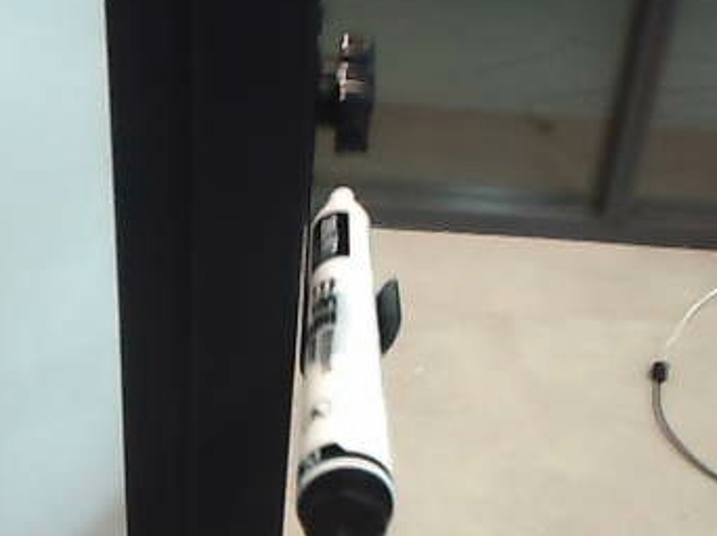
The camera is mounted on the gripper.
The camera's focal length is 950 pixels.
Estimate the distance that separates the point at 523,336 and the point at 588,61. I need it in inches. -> 22.5in
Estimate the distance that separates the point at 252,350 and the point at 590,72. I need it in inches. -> 70.3in
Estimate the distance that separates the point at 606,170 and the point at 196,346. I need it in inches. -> 73.8in
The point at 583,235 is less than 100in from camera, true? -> yes
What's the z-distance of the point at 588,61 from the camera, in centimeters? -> 184.9cm
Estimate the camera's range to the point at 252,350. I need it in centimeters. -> 18.6cm
